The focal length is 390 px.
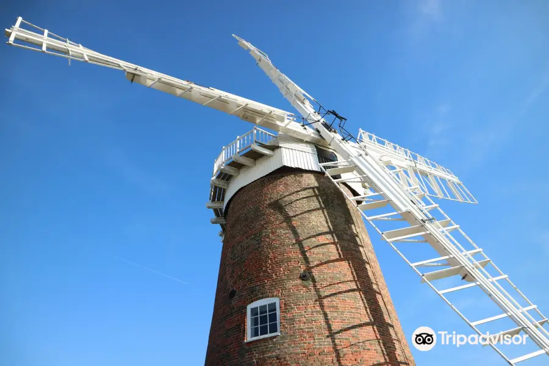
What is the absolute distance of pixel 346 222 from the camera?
12.7m

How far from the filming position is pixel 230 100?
1390 cm

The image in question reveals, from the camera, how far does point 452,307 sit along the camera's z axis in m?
8.91

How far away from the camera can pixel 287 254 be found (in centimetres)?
1145

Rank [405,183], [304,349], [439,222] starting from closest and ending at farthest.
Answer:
[304,349], [439,222], [405,183]

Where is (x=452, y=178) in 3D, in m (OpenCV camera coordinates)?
(9.82, -0.25, 21.34)

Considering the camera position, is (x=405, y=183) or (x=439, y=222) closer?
(x=439, y=222)

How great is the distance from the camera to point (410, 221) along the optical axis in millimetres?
11266

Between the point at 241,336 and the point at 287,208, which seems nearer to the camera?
the point at 241,336

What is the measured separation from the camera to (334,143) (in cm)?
1411

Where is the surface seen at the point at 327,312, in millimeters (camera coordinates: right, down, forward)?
(1406, 3414, 10219)

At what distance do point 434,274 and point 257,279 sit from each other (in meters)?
4.81

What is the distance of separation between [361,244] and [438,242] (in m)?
2.64

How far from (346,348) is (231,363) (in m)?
3.08

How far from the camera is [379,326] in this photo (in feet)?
34.7

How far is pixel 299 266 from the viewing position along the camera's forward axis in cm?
1116

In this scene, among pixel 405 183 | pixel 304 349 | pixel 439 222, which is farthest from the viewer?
pixel 405 183

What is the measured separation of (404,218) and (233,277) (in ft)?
17.9

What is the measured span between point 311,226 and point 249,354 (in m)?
4.09

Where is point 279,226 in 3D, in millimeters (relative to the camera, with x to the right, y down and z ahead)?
(143, 1348, 12164)

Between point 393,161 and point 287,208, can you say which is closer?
point 287,208

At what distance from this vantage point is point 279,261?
11367 millimetres

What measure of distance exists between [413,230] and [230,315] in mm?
5801
